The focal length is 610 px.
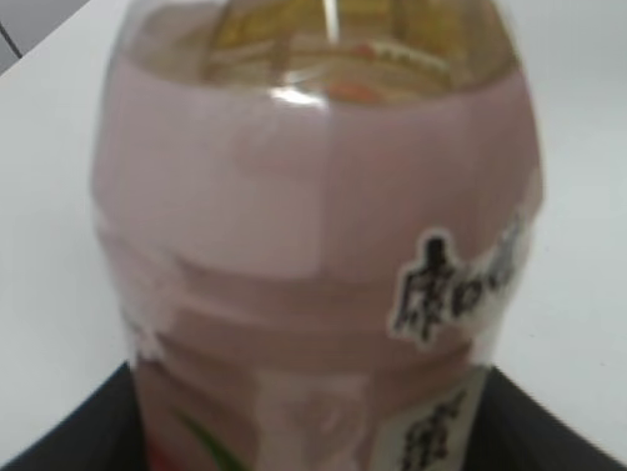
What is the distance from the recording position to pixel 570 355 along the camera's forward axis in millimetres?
224

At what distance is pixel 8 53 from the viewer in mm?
550

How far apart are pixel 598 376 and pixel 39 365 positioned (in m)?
0.217

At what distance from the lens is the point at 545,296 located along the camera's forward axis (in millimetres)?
241

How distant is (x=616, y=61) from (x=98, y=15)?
0.346 meters

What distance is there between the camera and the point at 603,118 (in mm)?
290

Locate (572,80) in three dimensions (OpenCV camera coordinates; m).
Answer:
(0.129, -0.077, 0.309)

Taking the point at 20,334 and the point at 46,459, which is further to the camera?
the point at 20,334

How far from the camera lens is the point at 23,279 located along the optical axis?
0.293m

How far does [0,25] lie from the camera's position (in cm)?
54.1

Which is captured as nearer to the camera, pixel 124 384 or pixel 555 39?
pixel 124 384

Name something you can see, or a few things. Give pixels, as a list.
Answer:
- bottle (315, 233)

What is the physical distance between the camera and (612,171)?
270 mm

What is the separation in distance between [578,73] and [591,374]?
16.4 cm

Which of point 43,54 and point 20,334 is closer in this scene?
point 20,334

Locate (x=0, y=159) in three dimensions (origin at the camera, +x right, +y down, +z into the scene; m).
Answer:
(-0.186, -0.045, 0.358)

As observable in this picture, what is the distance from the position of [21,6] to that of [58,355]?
0.419m

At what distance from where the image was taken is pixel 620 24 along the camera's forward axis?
0.328 metres
